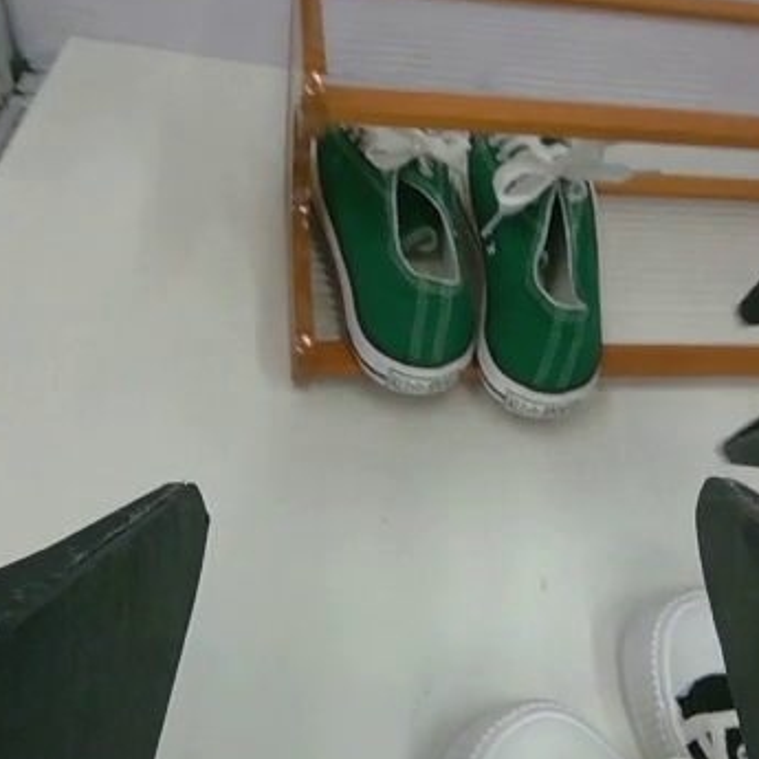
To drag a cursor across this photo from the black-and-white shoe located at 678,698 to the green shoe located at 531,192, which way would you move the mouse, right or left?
left

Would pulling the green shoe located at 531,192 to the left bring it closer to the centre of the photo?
yes

